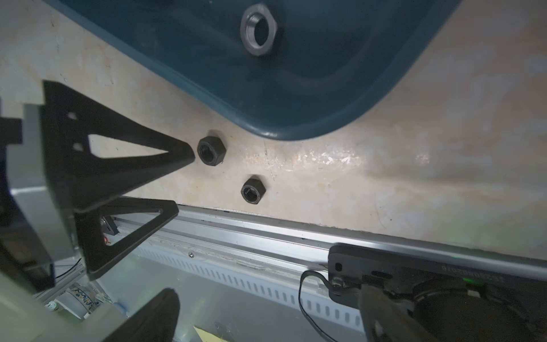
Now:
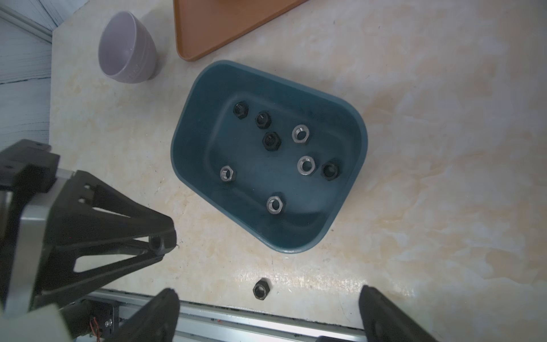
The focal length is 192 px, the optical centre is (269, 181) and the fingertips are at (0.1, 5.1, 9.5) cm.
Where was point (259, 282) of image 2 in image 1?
[248, 181]
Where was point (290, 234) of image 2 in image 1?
[294, 100]
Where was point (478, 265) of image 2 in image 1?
out of view
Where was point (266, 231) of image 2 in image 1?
[247, 101]
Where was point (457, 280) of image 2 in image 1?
out of view
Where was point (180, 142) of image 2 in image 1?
out of view
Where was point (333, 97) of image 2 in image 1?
out of view
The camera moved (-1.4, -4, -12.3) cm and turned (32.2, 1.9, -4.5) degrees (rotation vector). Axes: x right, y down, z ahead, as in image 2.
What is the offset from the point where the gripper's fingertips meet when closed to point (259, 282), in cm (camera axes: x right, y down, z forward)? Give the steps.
Match in image 1: (248, 181)
Lens distortion: small
With the camera's turn undone = (248, 181) rotated by (-32.2, -1.9, 4.5) degrees = (232, 300)
Shift in x = 232 - 259 = -27 px
Pixels from centre = 232 - 269 = -37 px
Depth = (focal length · move right - pixels from centre · move ahead) / shift = (192 · (-1.4) - (-37) · (-12.3)) / (-27) = (-268.8 - 455.1) / (-27) = -723.9 / (-27) = 26.8 cm
Right of the camera ≈ -1.5 cm
Down from the camera ≈ 13.1 cm
Offset = (right, down, depth) - fingertips = (-1.5, 13.1, 26.8) - (0.1, 5.1, 9.5) = (-1.6, 8.0, 17.3) cm
Would the fingertips close on that exact spot? no
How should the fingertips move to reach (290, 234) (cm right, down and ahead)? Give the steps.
Match in image 1: (294, 100)
Lens distortion: small, but non-square pixels can throw off triangulation
Depth ≈ 24.4 cm
Right of the camera ≈ 2.6 cm
Down from the camera ≈ 6.4 cm
Offset = (right, down, depth) - fingertips = (2.6, 6.4, 24.4) - (0.1, 5.1, 9.5) = (2.5, 1.3, 14.9) cm
Would the fingertips close on that exact spot? no
